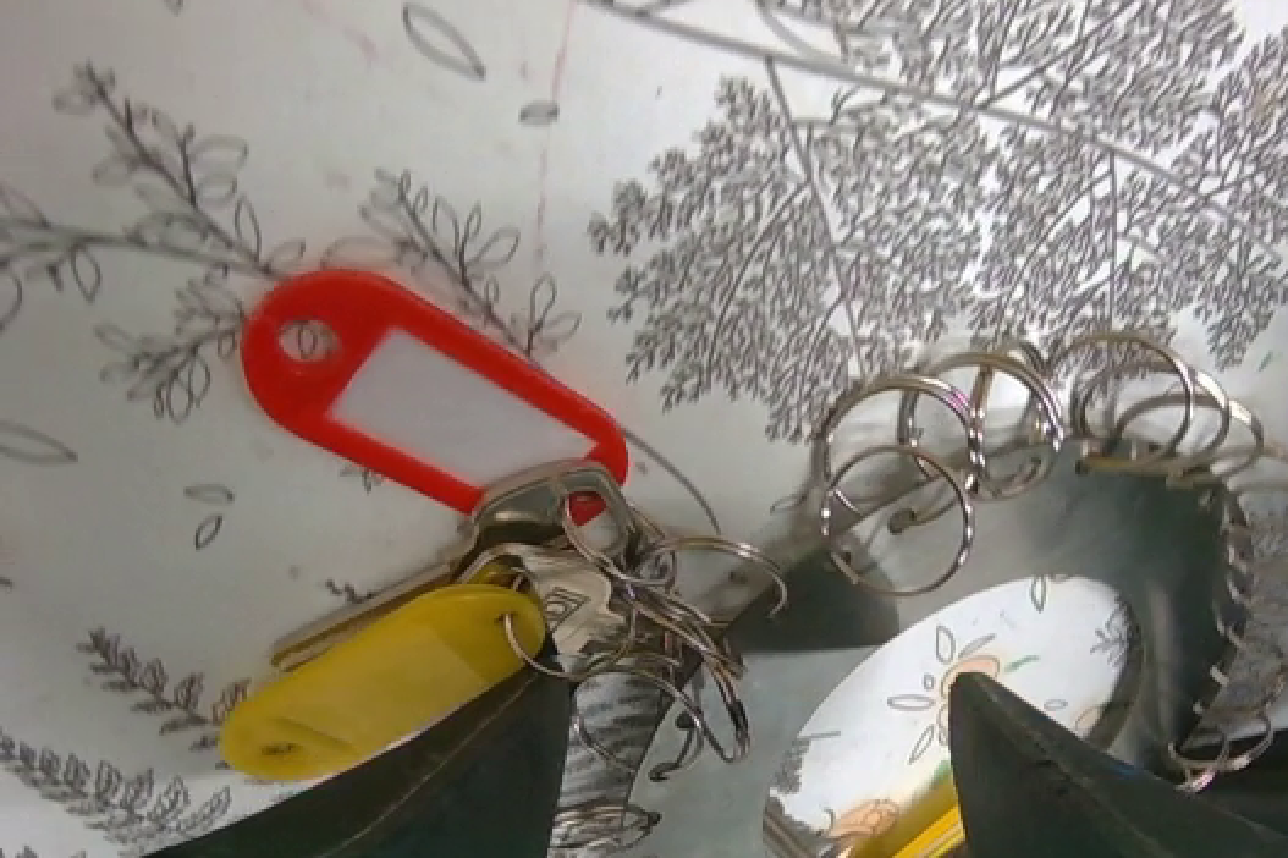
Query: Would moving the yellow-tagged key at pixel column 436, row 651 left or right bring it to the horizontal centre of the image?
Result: right
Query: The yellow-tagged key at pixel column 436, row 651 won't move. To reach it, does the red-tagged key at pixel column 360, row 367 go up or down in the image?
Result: down
